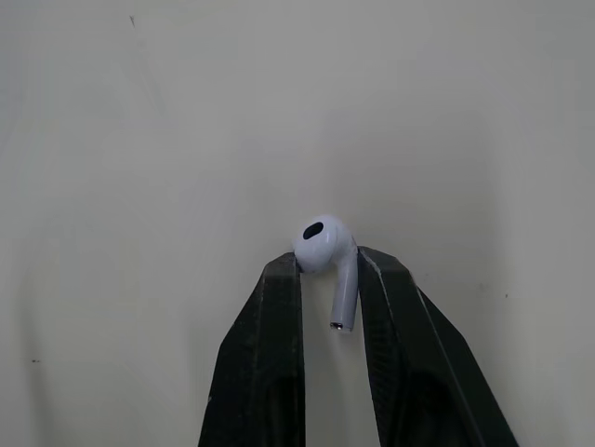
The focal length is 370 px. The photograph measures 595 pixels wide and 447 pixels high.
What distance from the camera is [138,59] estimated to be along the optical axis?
11.2cm

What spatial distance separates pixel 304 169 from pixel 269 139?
0.045 ft

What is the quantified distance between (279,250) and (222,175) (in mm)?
28

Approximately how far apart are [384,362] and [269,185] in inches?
2.36

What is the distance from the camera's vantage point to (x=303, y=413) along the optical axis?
0.064 metres

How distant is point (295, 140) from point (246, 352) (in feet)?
0.213

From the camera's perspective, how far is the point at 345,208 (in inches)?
4.27

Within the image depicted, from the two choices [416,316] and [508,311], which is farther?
[508,311]

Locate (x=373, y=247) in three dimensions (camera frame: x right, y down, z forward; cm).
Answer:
(2.2, 0.7, 10.8)

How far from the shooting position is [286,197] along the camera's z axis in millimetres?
109

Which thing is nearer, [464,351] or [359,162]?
[464,351]

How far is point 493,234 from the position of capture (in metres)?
0.109

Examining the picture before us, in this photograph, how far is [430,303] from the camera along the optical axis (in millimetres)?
72

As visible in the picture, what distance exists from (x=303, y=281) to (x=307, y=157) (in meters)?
0.036

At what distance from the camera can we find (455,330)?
6.8 cm

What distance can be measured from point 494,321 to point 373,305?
0.053 m

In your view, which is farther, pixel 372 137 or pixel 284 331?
pixel 372 137

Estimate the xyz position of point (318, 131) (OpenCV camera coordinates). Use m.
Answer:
(0.006, -0.027, 0.108)

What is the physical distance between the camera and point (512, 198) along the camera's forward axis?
0.356 feet

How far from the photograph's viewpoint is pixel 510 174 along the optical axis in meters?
0.108

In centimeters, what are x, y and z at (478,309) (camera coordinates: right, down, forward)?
(5.4, 2.6, 10.9)
